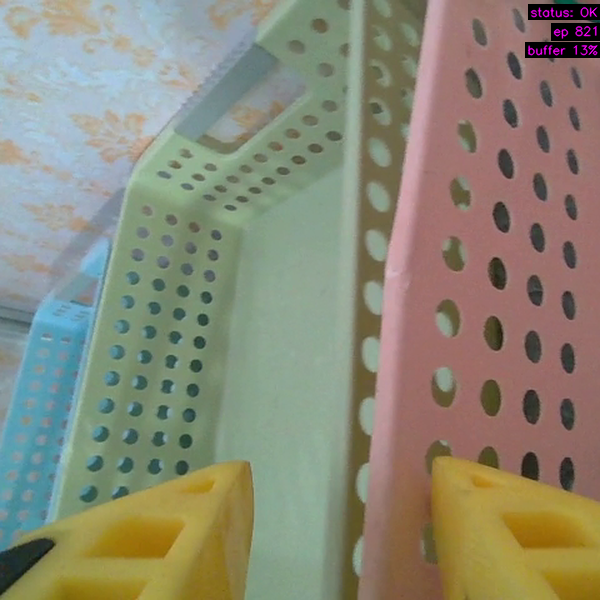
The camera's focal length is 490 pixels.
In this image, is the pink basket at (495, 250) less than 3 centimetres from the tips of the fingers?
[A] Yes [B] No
B
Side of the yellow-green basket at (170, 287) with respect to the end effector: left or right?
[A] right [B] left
B
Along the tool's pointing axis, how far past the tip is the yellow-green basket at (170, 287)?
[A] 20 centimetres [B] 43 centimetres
A
